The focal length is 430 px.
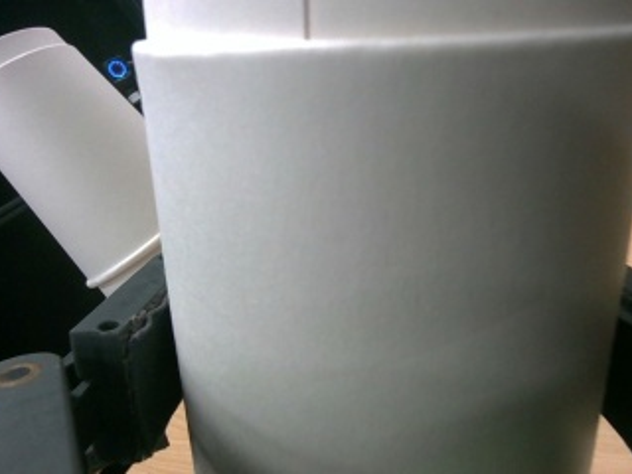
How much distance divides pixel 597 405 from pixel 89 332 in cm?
8.1

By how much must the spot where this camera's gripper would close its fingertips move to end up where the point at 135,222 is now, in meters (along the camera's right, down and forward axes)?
(-0.105, -0.014, 0.107)

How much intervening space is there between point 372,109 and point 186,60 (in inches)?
0.86

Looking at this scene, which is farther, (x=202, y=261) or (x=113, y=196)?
(x=113, y=196)

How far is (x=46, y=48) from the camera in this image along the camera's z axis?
0.705 feet

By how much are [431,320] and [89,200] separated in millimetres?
210

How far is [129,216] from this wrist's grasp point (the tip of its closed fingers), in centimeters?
15.3

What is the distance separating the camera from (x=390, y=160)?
45 mm

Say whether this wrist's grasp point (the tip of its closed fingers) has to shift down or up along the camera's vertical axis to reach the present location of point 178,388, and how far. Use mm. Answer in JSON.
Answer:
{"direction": "down", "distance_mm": 21}

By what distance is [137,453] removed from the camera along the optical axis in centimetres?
7.1

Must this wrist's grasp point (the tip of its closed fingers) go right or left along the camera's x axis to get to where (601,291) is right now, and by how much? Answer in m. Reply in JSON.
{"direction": "right", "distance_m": 0.024}

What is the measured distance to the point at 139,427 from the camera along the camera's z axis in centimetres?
7.0

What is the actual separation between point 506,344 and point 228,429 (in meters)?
0.04

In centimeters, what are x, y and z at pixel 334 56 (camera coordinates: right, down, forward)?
(0.2, -1.8, 4.2)

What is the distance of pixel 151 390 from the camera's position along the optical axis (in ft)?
0.24

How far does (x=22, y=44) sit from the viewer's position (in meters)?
0.21

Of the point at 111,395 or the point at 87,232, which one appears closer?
the point at 111,395

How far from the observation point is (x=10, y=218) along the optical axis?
124.5cm

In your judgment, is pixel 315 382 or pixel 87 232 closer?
pixel 315 382

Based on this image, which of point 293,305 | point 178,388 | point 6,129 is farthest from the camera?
point 6,129

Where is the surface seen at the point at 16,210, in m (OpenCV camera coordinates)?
(-0.842, -0.075, 1.254)

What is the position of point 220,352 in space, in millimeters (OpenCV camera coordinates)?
(-13, 16, 62)

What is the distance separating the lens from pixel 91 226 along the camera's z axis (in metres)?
0.22

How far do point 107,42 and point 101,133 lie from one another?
1591mm

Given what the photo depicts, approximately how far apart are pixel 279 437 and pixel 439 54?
0.05 m

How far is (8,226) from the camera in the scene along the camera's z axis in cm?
124.8

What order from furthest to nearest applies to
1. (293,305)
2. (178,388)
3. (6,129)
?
(6,129) → (178,388) → (293,305)
